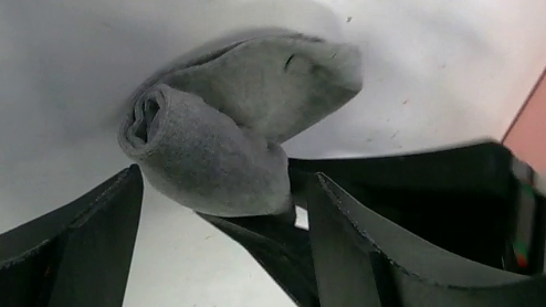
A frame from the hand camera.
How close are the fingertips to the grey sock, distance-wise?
The grey sock is 24 millimetres away.
